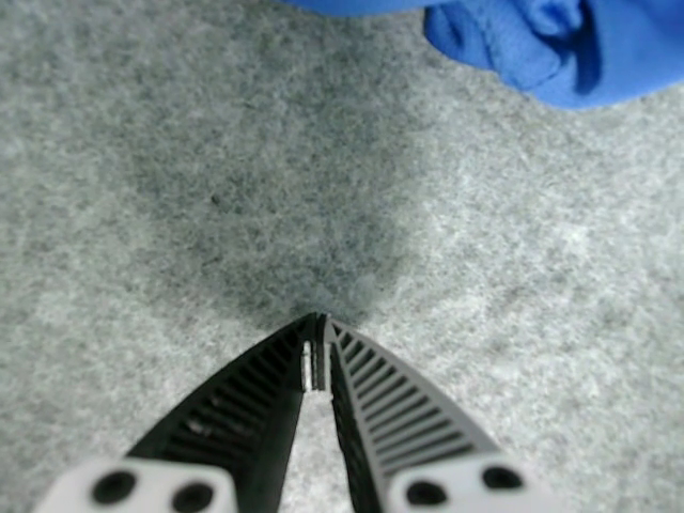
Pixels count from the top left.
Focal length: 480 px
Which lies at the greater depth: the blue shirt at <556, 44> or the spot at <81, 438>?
the spot at <81, 438>
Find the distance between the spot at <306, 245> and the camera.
120 mm
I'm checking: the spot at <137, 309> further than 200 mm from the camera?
no
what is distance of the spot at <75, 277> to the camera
115 mm
